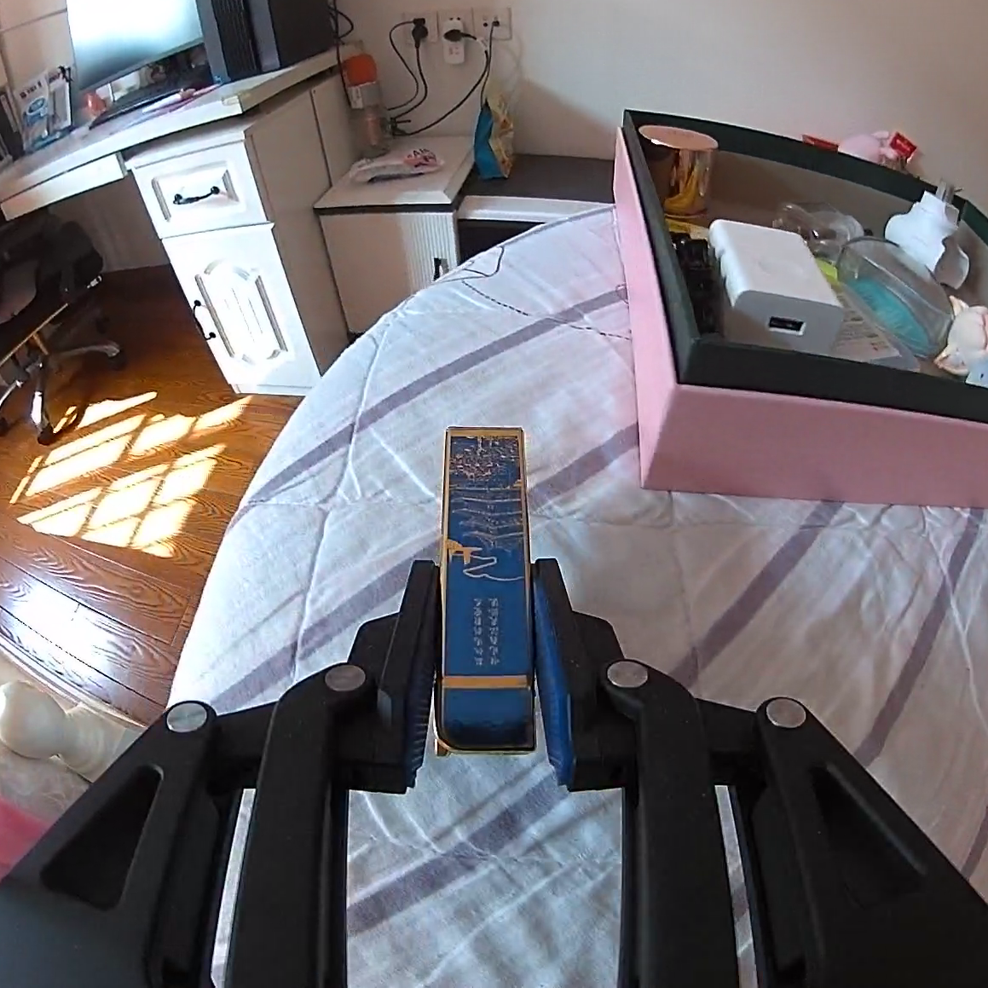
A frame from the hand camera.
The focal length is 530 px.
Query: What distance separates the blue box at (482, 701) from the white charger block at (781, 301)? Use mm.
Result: 137mm.
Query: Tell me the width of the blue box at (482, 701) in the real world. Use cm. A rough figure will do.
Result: 2cm.
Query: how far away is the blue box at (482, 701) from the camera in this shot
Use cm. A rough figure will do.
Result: 9cm.
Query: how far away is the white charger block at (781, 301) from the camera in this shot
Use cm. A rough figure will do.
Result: 14cm.
